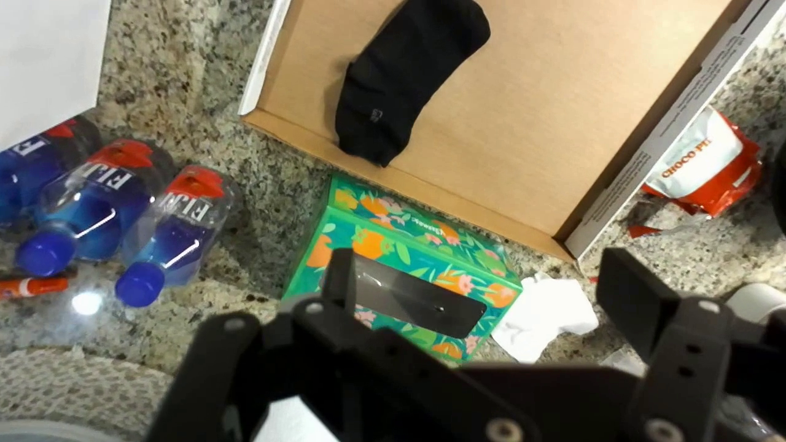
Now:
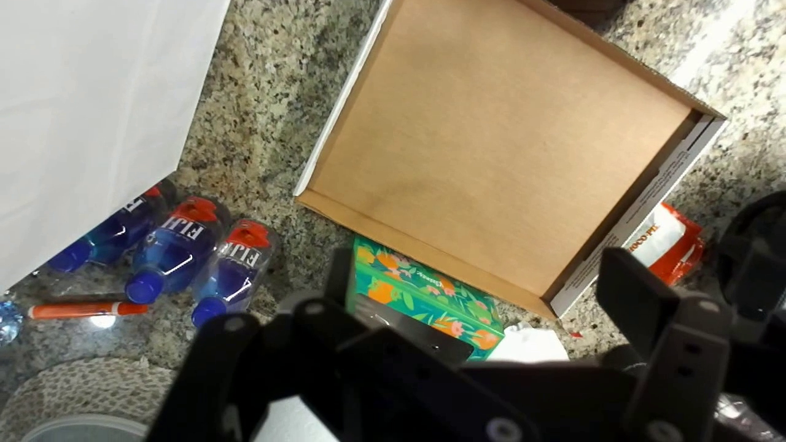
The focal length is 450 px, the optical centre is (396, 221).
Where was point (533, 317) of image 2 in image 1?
[552, 267]
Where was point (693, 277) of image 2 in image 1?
[740, 205]
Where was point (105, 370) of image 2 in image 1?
[30, 365]
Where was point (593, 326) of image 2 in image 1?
hidden
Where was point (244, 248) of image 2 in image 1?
[189, 199]
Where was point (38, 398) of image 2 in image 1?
out of view
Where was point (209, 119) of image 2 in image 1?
[129, 33]
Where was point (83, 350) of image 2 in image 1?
[0, 342]
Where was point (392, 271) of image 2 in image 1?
[380, 217]
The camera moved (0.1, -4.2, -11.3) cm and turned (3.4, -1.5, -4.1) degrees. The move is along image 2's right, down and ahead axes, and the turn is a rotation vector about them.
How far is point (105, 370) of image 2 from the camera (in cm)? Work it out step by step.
Match in image 1: (30, 365)
Lens distortion: small
Without the rotation = (30, 365) rotated by (-3.4, 1.5, 4.1) degrees = (32, 365)
Disparity in x = 32 - 105 = -73 px
Pixels from centre = 32 - 396 = -364 px
Depth = (focal length · move right - pixels from centre · move ahead) / disparity = (450 · 0.1 - (-364) · (-11.3)) / (-73) = (45 - 4113.2) / (-73) = -4068.2 / (-73) = 55.7 cm
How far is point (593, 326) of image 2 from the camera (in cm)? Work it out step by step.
Match in image 1: hidden, so can't triangulate
Depth ≈ 69.4 cm
